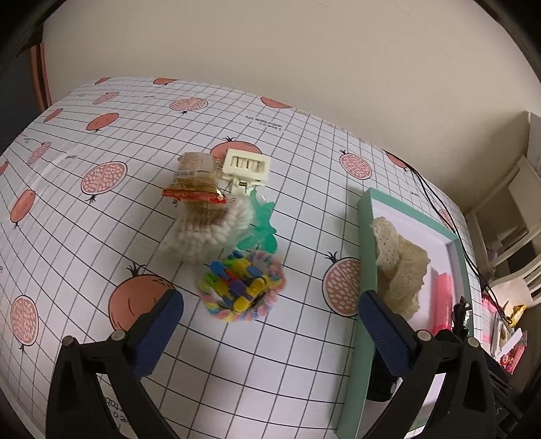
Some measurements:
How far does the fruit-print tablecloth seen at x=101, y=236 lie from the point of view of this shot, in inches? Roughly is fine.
about 6 inches
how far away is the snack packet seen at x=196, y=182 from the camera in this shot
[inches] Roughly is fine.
about 7 inches
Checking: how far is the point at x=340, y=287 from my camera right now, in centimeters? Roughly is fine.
about 20 centimeters
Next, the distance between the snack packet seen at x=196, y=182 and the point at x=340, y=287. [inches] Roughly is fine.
about 7 inches
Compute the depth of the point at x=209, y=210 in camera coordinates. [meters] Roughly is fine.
about 0.17 meters
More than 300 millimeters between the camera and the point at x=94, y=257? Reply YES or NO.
NO
